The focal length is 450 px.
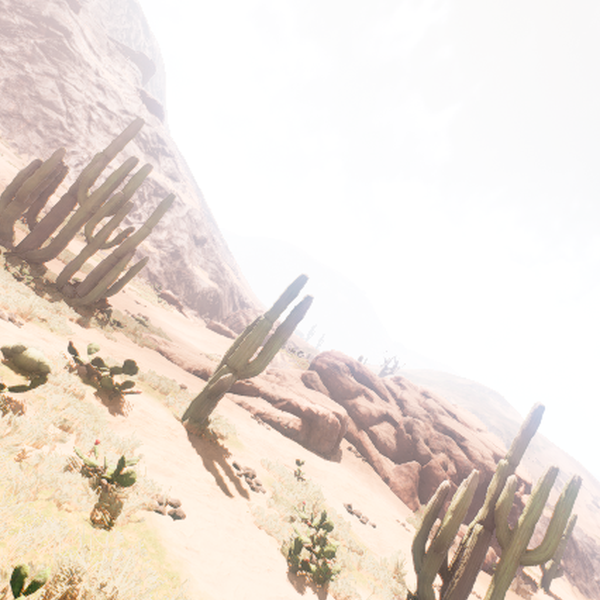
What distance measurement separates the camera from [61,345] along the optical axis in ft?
27.7

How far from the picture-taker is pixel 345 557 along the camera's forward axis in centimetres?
735

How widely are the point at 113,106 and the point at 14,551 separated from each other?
2135 inches

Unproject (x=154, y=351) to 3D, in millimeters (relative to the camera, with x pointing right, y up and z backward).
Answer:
(-4067, -1364, -13908)

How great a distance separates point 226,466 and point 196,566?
140 inches

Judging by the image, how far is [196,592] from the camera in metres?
4.43

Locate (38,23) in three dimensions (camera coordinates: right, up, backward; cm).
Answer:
(-2553, 2760, -4543)

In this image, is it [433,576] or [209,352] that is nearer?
[433,576]

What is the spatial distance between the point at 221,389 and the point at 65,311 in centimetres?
442

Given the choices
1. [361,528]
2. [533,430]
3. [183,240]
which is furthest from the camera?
[183,240]

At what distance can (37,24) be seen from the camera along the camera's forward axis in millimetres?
45149

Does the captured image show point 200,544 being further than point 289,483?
No

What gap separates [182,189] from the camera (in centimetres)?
5635

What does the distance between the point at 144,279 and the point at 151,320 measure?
7351mm

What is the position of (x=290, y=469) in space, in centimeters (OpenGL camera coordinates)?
(-11, -380, -1097)

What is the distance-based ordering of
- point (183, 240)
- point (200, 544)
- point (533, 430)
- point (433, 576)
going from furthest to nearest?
point (183, 240)
point (533, 430)
point (433, 576)
point (200, 544)

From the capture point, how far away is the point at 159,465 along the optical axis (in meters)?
6.62

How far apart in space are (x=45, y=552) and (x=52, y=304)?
8035 millimetres

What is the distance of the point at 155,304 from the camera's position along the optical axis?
2447 cm

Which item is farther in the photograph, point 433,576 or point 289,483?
point 289,483

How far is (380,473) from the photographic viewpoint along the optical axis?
17.9m

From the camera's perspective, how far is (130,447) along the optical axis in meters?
6.37

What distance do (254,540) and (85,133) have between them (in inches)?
1828
